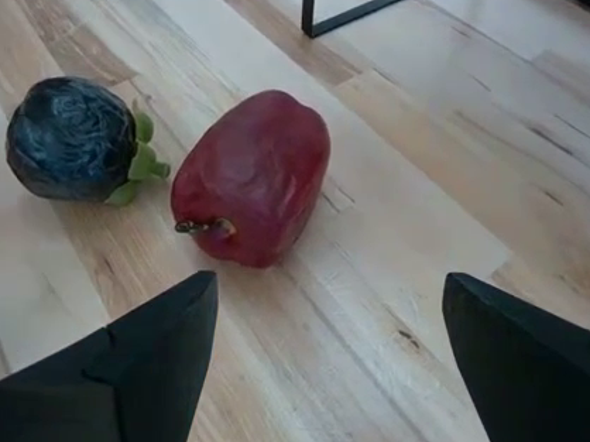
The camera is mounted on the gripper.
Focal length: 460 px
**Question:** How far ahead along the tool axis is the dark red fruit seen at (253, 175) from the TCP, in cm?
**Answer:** ~8.4 centimeters

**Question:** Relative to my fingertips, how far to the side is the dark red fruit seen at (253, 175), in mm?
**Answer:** 26 millimeters left

